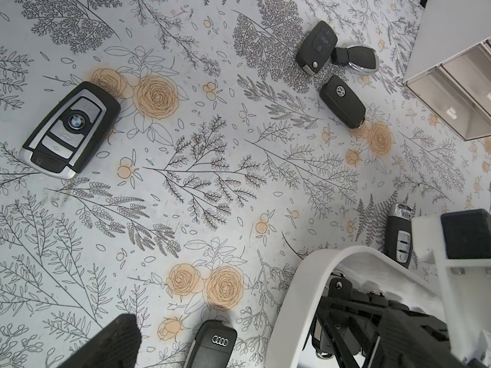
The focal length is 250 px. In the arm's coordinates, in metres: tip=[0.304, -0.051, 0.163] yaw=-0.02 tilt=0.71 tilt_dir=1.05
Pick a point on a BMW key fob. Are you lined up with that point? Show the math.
BMW key fob: at (57, 150)
Spot straight below the gripper: (193, 259)
Gap right in the picture ≈ -0.106 m
Gap up in the picture ≈ 0.085 m
Picture right, in the arm's axes = (cos(yaw), sin(yaw)) = (cos(-0.02), sin(-0.02)) = (1.000, -0.020)
Picture up, in the arm's axes = (-sin(yaw), cos(yaw)) = (0.020, 1.000)
Move = gap right × picture right + gap up × picture up = -0.106 × (1.000, -0.020) + 0.085 × (0.020, 1.000) = (-0.104, 0.087) m
Target = tip + move = (0.304, -0.051) + (-0.104, 0.087) = (0.200, 0.036) m
Distance to move = √((-0.104)² + 0.087²) = 0.136 m
Lined up (within 0.02 m)? 0.136 ≥ 0.02, so no
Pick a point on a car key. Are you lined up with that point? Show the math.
Car key: at (315, 50)
Spot straight below the gripper: (193, 259)
Gap right in the picture ≈ 0.129 m
Gap up in the picture ≈ 0.214 m
Picture right, in the arm's axes = (cos(yaw), sin(yaw)) = (cos(-0.02), sin(-0.02)) = (1.000, -0.020)
Picture up, in the arm's axes = (-sin(yaw), cos(yaw)) = (0.020, 1.000)
Move = gap right × picture right + gap up × picture up = 0.129 × (1.000, -0.020) + 0.214 × (0.020, 1.000) = (0.133, 0.211) m
Target = tip + move = (0.304, -0.051) + (0.133, 0.211) = (0.437, 0.160) m
Distance to move = √(0.133² + 0.211²) = 0.249 m
Lined up (within 0.02 m)? 0.249 ≥ 0.02, so no
